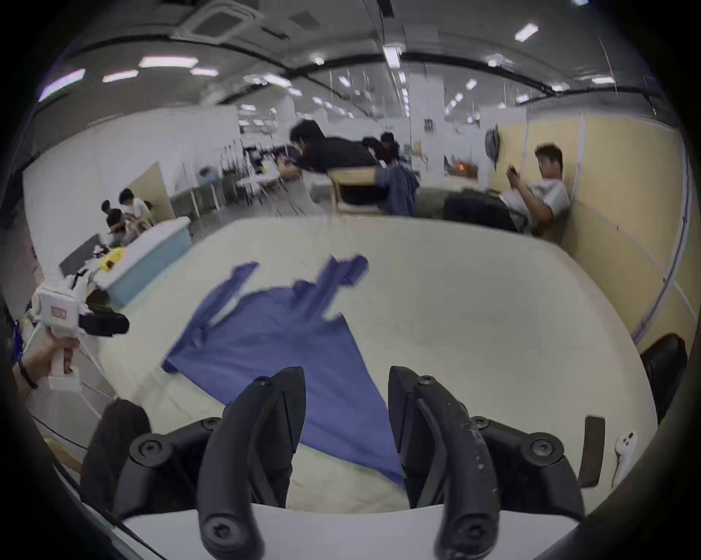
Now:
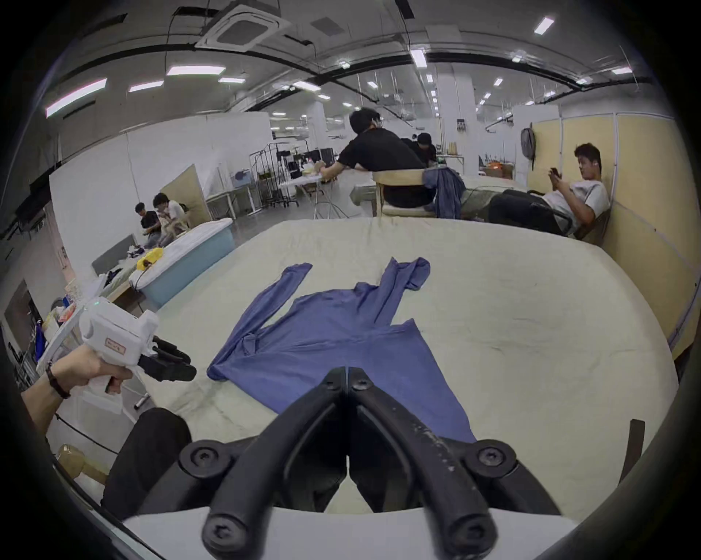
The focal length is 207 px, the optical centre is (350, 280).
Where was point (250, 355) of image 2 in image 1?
[198, 349]
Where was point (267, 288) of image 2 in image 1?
[217, 286]
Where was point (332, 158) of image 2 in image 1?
[298, 155]
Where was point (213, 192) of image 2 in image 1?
[177, 189]
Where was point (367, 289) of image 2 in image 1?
[304, 286]
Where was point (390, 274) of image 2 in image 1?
[328, 271]
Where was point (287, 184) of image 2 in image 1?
[251, 181]
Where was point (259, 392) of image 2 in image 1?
[204, 382]
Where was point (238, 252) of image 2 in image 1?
[195, 252]
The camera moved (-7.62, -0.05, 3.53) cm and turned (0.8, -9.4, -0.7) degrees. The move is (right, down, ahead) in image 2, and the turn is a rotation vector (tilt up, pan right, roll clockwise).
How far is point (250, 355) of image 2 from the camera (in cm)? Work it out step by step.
Match in image 1: (198, 349)
Lens distortion: too large to triangulate
Estimated depth ≈ 40.7 cm
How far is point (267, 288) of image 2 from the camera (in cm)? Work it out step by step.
Match in image 1: (217, 286)
Lens distortion: too large to triangulate
Estimated depth ≈ 63.8 cm
